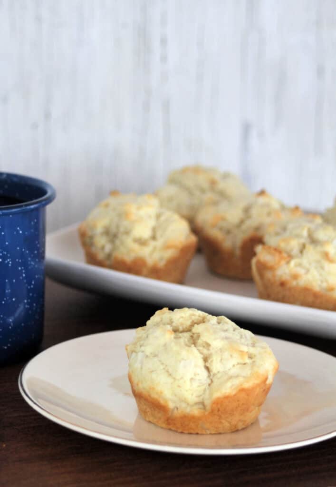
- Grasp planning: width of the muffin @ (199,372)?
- 7.0cm
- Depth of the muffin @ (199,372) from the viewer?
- 49.9cm
